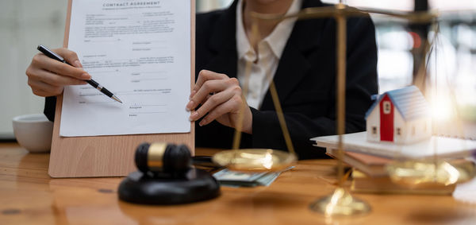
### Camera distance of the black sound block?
69.4 centimeters

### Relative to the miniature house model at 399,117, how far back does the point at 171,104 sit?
13.5 centimeters

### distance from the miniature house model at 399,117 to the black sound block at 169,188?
28.2 centimeters

